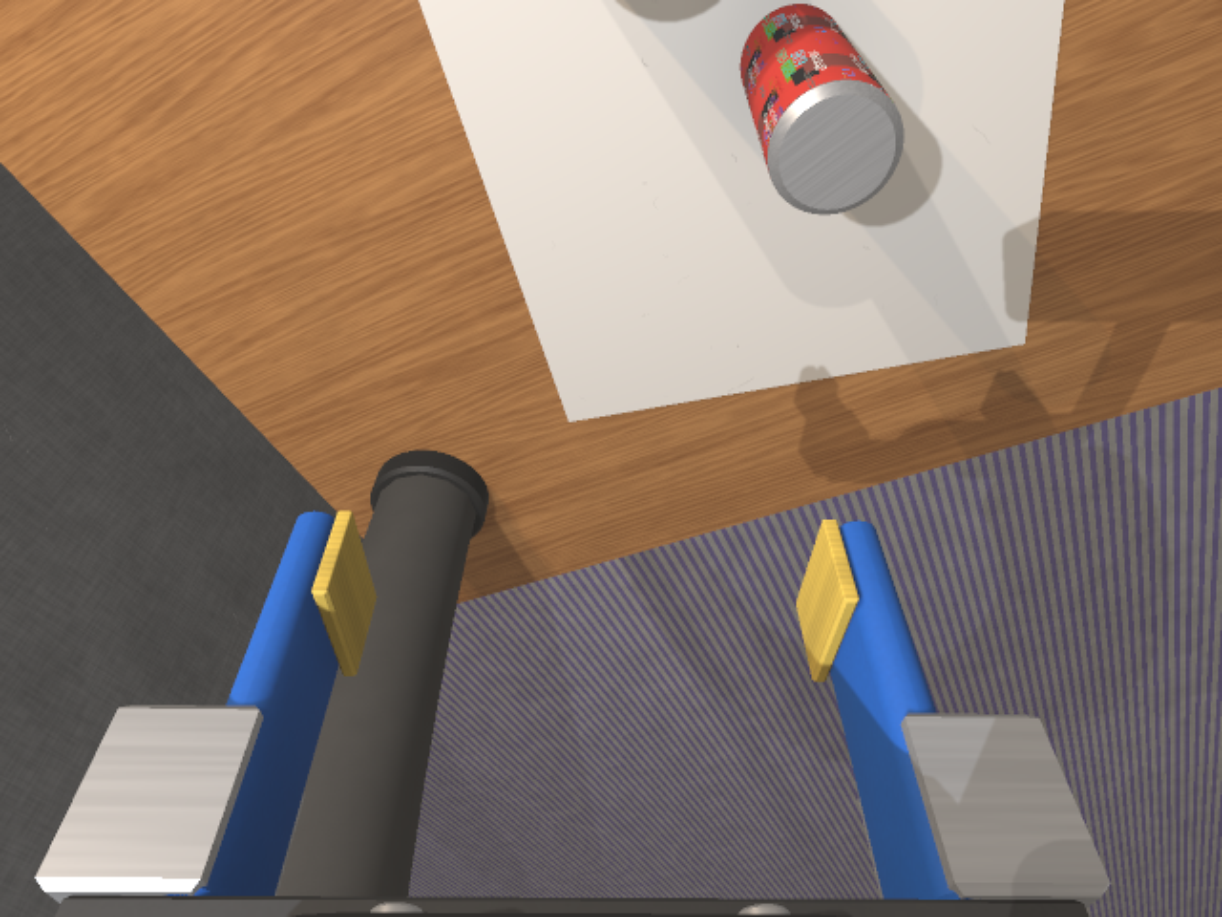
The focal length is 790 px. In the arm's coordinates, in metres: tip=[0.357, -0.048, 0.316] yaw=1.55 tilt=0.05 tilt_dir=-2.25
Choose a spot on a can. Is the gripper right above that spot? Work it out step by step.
Can: at (818, 111)
Going straight down, the gripper lands at: (629, 21)
Error right in the image ~ 0.075 m
Error up in the image ~ 0.002 m
Image right, in the arm's axes = (cos(yaw), sin(yaw)) = (cos(1.55), sin(1.55)) = (0.021, 1.000)
Image up, in the arm's axes = (-sin(yaw), cos(yaw)) = (-1.000, 0.021)
Move = error right * image right + error up * image up = 0.075 * (0.021, 1.000) + 0.002 * (-1.000, 0.021) = (0.000, 0.075) m
New position = tip + move = (0.357, -0.048) + (0.000, 0.075) = (0.357, 0.027) m
Length of the move = sqrt(0.000**2 + 0.075**2) = 0.075 m
Lined up (within 0.02 m)? 0.075 >= 0.02, so no
